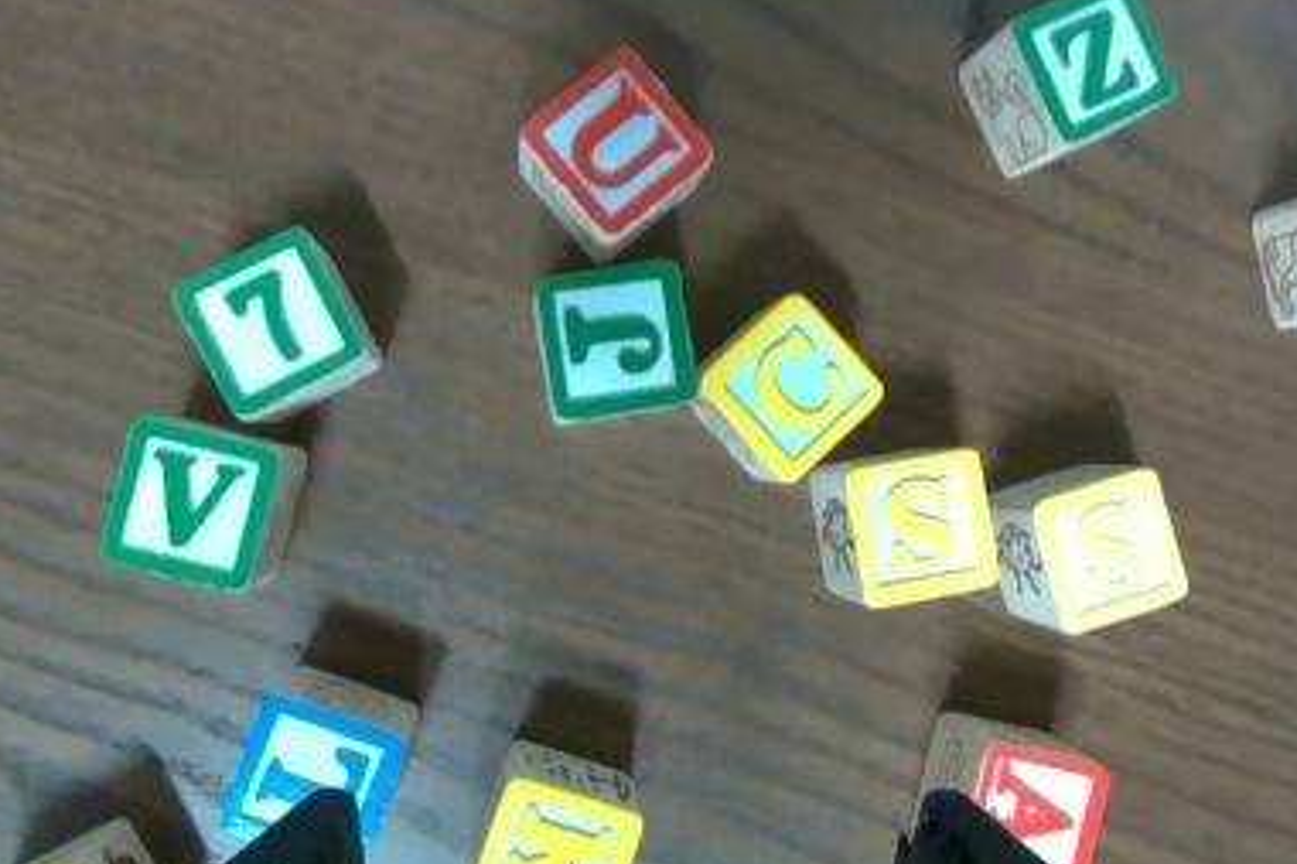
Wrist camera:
### Suppose the green cube near (612, 329) gets towed away from the yellow cube near (902, 507). Which side of the green cube near (612, 329) is at the front, right or left?
Left

### If a pointer landed on the yellow cube near (902, 507) when it was meant for the red-faced cube near (612, 151), which direction would correct it, left or right?
Left

